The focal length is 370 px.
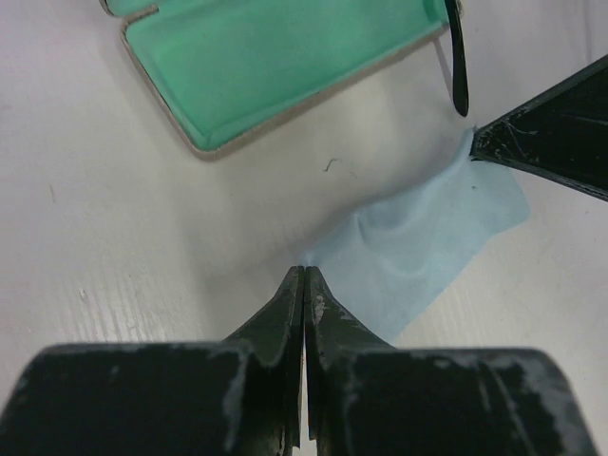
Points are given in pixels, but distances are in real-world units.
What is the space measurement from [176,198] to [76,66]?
0.232 ft

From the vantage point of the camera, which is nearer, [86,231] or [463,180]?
[86,231]

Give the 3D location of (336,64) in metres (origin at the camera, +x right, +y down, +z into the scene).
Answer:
(0.014, -0.083, 0.189)

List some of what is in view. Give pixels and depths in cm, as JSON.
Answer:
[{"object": "cloth", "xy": [428, 237], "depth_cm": 17.5}]

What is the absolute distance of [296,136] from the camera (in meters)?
0.182

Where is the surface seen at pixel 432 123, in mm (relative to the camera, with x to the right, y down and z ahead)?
(67, -57, 202)

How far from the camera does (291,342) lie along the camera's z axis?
0.077 m

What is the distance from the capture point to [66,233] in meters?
0.153

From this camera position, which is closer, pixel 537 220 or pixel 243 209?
pixel 243 209

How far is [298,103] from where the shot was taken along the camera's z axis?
0.176 meters

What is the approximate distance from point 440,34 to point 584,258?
6.23 inches

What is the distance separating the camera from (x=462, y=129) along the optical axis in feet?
0.678

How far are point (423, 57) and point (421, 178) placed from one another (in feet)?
0.225

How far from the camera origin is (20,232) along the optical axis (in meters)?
0.148

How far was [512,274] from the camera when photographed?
0.678ft

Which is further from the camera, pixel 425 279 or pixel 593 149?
pixel 425 279

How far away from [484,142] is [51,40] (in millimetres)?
192

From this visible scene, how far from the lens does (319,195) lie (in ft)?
0.597
